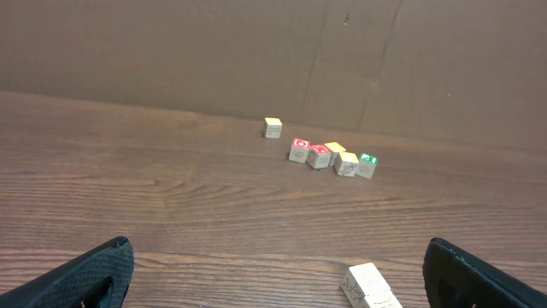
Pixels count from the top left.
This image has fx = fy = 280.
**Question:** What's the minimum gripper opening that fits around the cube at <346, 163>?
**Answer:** roughly 3.5 cm

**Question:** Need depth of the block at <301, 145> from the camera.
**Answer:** roughly 47.2 cm

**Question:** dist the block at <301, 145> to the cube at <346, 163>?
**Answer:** roughly 8.1 cm

